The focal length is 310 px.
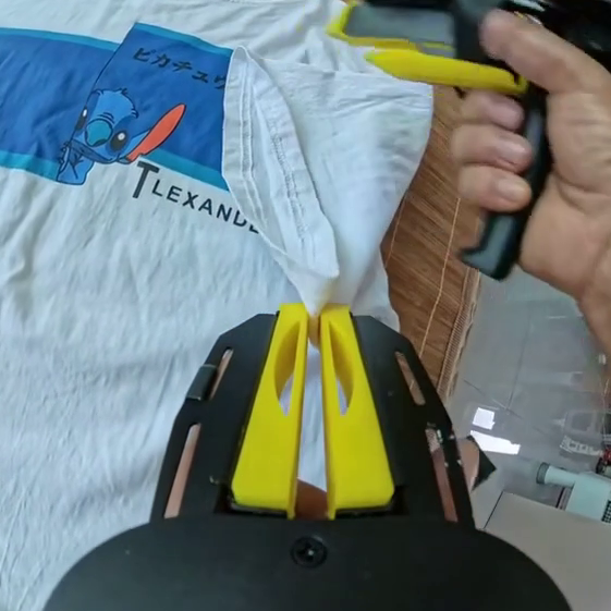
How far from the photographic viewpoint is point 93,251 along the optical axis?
193 millimetres

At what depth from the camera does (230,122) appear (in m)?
0.24

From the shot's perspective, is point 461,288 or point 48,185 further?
point 461,288

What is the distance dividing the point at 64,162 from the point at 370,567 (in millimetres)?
294

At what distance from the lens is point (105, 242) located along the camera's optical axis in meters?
0.20

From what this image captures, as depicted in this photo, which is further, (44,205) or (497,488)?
(497,488)

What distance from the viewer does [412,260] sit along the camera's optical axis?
0.31 metres

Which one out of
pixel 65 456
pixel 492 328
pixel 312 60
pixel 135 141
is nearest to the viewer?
pixel 65 456

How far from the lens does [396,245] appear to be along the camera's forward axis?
0.30m

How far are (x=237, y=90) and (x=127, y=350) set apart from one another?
244 millimetres

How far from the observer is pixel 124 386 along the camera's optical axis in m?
0.19

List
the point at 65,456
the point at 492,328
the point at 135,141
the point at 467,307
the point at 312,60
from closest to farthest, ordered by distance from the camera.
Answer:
the point at 65,456 → the point at 135,141 → the point at 312,60 → the point at 467,307 → the point at 492,328

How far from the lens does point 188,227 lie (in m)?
0.23

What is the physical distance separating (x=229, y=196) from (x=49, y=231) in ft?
0.48

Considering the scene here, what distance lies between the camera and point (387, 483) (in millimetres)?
62

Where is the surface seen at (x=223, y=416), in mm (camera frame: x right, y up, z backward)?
(-21, -29, -76)

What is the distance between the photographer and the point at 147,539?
0.146ft

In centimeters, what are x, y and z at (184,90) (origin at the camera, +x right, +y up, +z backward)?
(-11.0, 19.5, -22.8)

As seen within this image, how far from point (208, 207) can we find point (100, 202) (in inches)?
3.38

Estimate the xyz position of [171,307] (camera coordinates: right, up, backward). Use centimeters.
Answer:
(-9.8, -0.1, -21.4)

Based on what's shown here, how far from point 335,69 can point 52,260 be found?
34.5 centimetres

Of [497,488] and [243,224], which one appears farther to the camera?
[497,488]

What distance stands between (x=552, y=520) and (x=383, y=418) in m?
1.88
